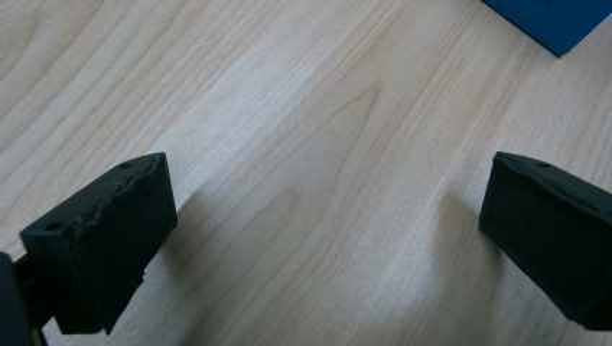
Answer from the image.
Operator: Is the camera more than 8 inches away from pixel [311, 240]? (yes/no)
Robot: No
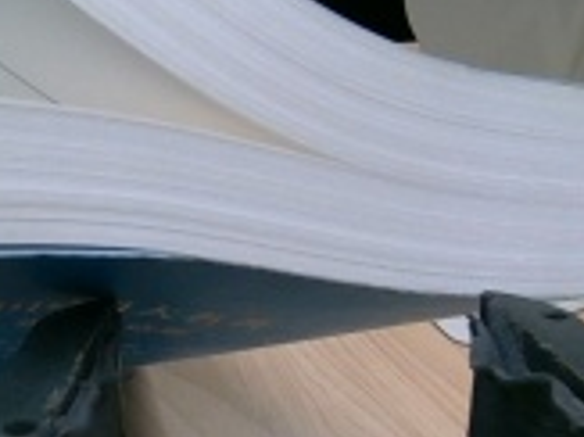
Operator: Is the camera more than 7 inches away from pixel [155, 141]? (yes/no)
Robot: No
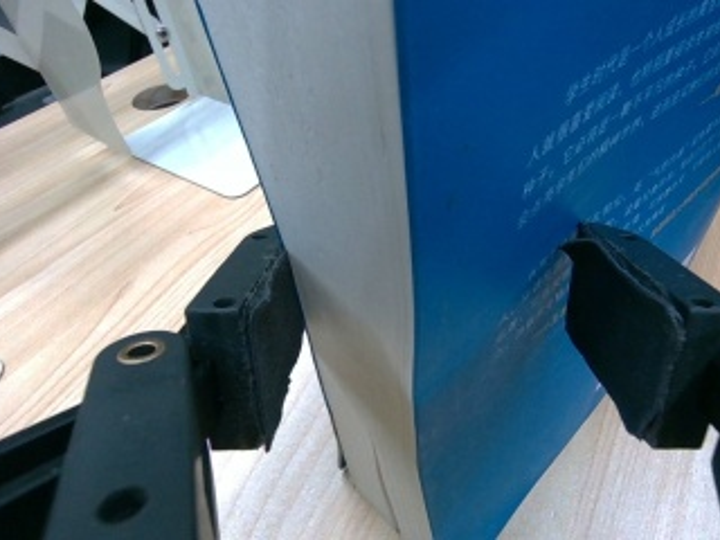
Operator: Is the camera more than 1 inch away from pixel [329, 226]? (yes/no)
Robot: Yes
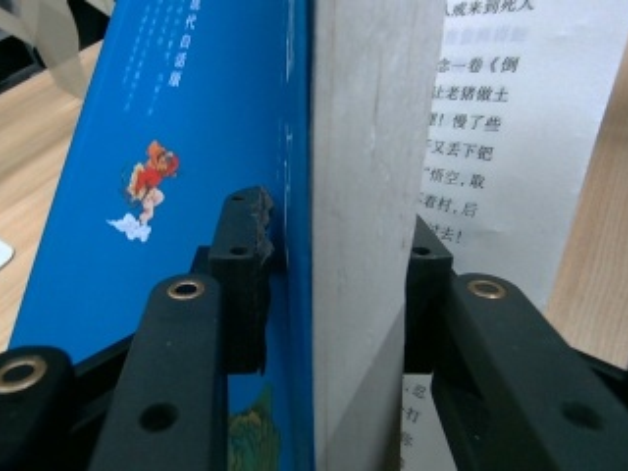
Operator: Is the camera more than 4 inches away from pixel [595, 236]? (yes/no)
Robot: Yes
